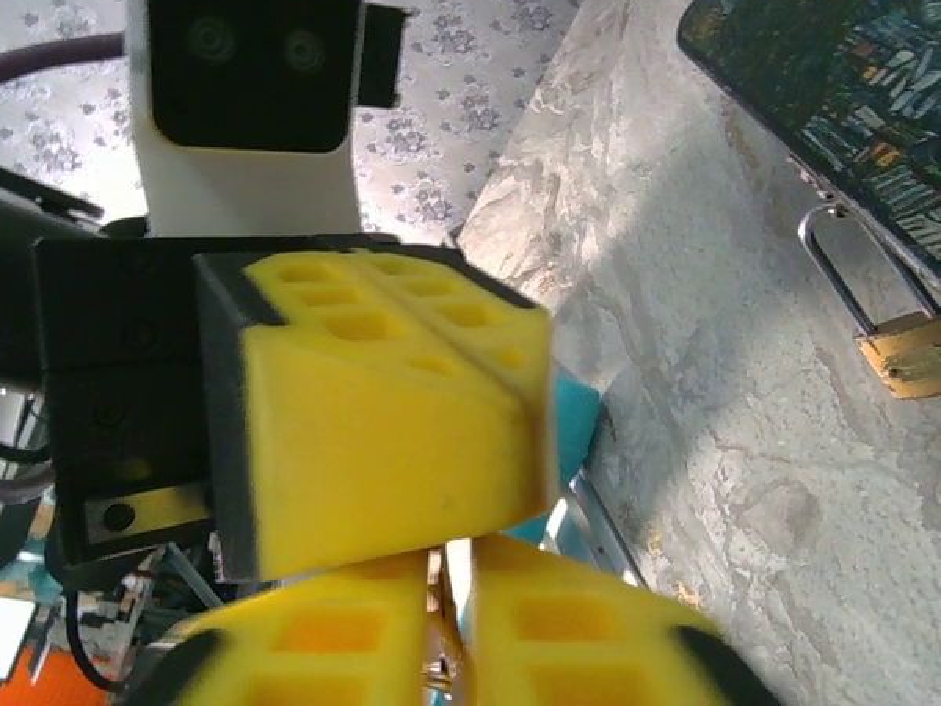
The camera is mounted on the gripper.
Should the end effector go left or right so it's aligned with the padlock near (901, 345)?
The answer is right.
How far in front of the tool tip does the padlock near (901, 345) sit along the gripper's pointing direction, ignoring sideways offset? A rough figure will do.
Something like 4 inches.
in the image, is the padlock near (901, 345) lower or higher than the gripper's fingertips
In the image, the padlock near (901, 345) appears higher than the gripper's fingertips.
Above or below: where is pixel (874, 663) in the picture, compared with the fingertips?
In the picture, pixel (874, 663) is below the fingertips.
